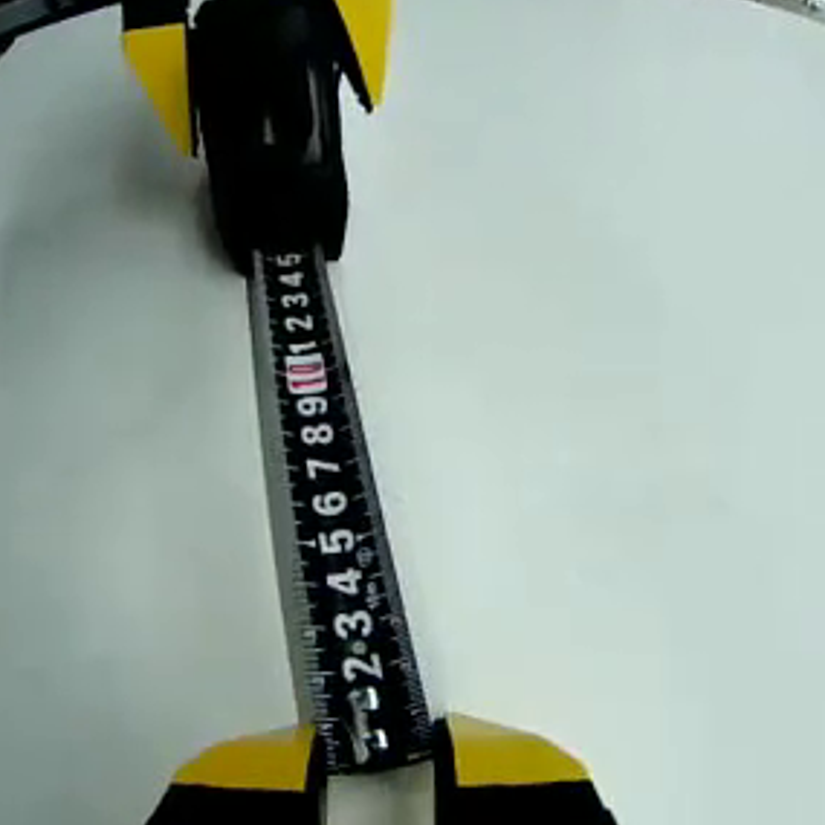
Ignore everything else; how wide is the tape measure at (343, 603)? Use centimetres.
2.5 centimetres
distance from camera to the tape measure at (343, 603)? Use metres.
0.129 metres
